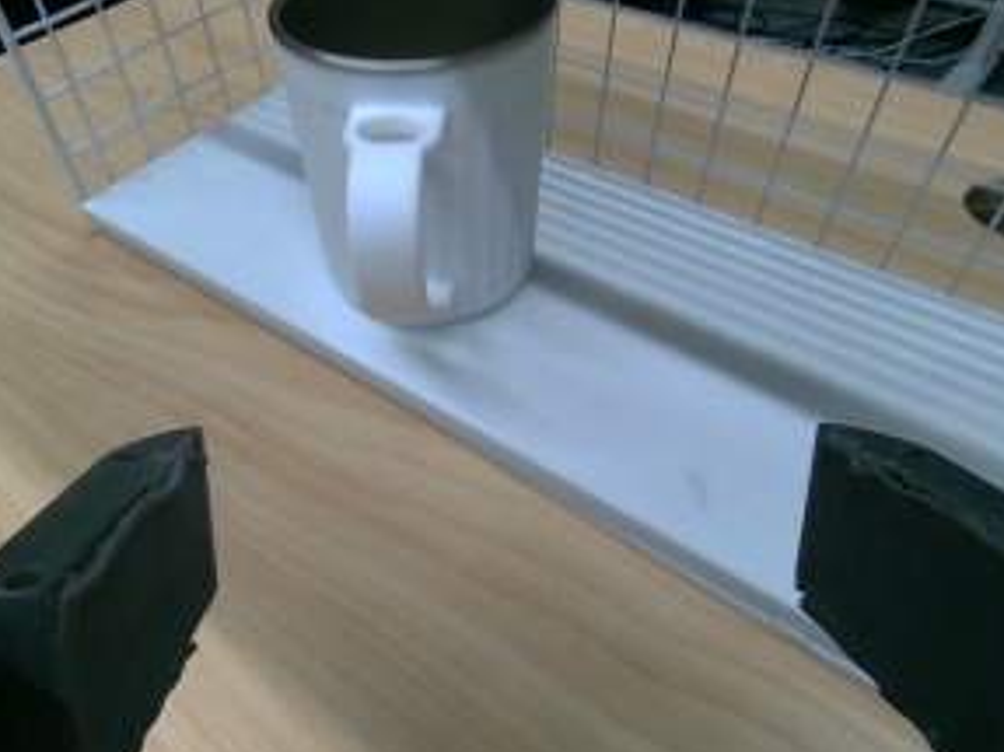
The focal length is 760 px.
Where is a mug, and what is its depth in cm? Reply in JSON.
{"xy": [418, 68], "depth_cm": 20.2}
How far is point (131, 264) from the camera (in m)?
0.34
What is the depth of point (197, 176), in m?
0.35
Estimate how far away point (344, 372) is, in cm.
29.0
